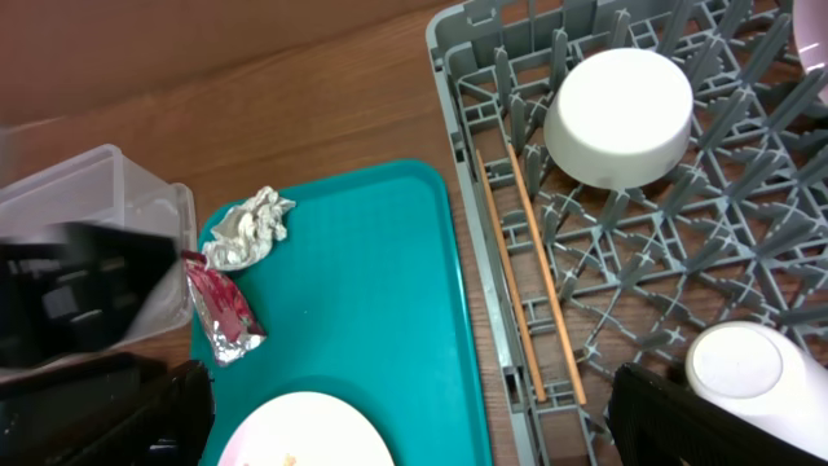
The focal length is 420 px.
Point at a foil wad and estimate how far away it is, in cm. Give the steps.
Position in the image: (249, 228)
Endpoints: (211, 267), (283, 199)
Size in the image = √((283 - 211)² + (267 - 199)²) = 99 px
Actual size ≈ 10.8 cm
Depth = focal length · actual size / size in the image = 420 · 10.8 / 99 = 45.8 cm
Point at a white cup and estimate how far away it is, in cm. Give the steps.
Position in the image: (619, 115)
Endpoints: (609, 188), (627, 48)
Size in the image = √((627 - 609)² + (188 - 48)²) = 141 px
Actual size ≈ 11.4 cm
Depth = focal length · actual size / size in the image = 420 · 11.4 / 141 = 34.0 cm
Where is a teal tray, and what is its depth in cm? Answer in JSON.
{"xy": [352, 290], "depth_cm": 44.0}
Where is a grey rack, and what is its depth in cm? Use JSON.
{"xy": [686, 253], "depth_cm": 35.6}
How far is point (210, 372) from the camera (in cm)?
45.3
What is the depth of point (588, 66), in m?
0.344
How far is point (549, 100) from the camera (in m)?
0.427
